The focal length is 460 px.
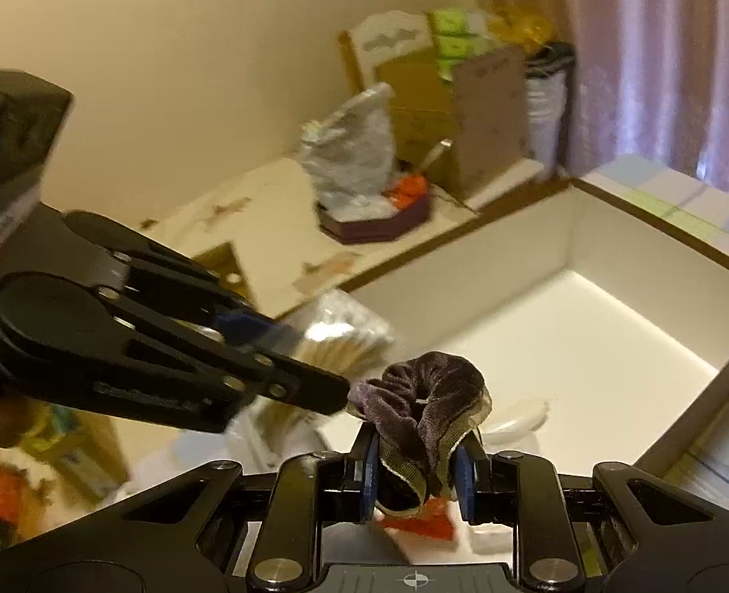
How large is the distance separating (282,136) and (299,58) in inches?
11.40

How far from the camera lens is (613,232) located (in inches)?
15.76

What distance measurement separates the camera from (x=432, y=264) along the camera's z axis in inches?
14.82

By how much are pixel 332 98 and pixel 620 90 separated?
1.009 meters

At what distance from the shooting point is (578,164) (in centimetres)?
162.1

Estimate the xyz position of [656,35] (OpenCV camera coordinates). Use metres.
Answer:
(0.845, -0.808, 1.058)

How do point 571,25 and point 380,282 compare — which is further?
point 571,25

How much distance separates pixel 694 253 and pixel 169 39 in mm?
1491

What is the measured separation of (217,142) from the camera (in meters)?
1.502

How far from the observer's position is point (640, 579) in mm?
47

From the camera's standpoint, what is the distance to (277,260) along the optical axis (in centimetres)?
112.2

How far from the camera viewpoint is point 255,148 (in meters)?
1.591

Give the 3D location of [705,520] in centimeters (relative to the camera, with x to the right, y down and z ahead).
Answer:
(5.7, 3.7, 5.7)

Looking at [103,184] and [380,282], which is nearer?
[380,282]

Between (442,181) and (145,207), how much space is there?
0.985 metres

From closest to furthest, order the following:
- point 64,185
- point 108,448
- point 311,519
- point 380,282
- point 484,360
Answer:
point 311,519, point 380,282, point 484,360, point 108,448, point 64,185

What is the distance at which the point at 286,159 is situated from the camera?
5.355 feet

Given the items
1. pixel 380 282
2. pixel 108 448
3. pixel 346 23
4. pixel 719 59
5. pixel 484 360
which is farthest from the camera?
pixel 346 23

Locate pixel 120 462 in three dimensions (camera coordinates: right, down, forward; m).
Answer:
(-0.425, 0.274, 0.696)

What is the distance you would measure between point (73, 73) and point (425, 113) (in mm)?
1071

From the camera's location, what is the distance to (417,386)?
0.412 ft

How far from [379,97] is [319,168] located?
0.226 meters

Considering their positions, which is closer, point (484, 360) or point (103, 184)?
point (484, 360)
